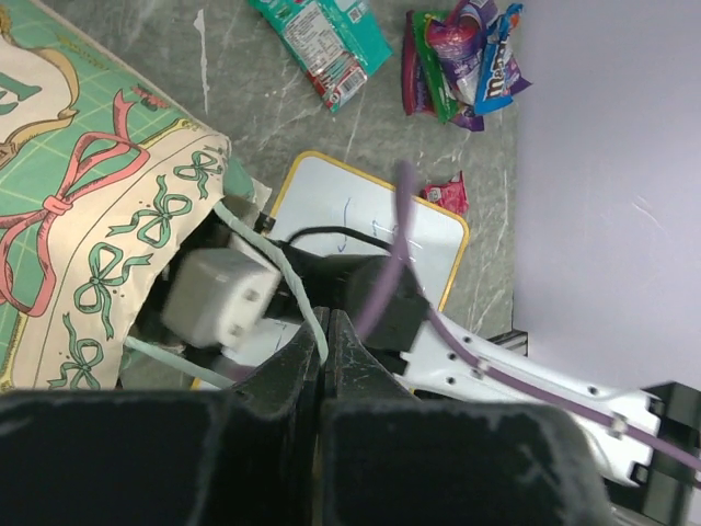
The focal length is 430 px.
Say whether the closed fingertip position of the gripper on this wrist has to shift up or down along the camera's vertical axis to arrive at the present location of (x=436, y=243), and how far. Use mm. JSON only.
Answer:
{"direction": "up", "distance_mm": 43}

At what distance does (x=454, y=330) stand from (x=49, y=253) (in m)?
0.266

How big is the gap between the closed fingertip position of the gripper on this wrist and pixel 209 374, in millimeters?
85

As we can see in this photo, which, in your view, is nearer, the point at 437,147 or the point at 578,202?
the point at 437,147

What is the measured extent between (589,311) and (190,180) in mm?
788

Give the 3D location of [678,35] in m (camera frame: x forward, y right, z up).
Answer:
(0.645, 0.499, 0.349)

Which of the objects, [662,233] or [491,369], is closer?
[491,369]

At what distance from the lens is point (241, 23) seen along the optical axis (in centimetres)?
44.2

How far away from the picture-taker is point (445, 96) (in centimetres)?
56.4

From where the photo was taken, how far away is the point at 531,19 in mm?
813

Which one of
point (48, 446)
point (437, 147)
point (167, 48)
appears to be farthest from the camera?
point (437, 147)

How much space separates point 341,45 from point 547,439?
515 millimetres

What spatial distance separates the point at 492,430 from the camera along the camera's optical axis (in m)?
0.033

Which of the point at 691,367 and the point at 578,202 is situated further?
the point at 578,202

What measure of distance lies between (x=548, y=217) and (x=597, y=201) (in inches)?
3.63

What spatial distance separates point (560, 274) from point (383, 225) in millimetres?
506

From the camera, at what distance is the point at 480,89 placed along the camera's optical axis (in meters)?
0.537

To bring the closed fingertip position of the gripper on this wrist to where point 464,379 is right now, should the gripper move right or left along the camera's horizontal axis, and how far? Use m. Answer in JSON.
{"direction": "right", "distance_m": 0.084}

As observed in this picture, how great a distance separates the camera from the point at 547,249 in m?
0.831

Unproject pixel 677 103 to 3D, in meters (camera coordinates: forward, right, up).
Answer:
(0.651, 0.504, 0.249)

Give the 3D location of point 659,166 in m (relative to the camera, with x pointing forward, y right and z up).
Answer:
(0.675, 0.495, 0.159)

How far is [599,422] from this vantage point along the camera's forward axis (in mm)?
286

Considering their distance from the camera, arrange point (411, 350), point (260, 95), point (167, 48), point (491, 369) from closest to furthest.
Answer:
point (411, 350) → point (491, 369) → point (167, 48) → point (260, 95)

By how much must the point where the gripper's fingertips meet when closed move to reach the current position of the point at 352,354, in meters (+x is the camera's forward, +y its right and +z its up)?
(-0.048, -0.001, -0.002)

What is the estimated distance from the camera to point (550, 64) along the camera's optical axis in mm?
794

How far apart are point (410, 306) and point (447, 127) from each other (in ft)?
1.579

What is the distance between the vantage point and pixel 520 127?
847 millimetres
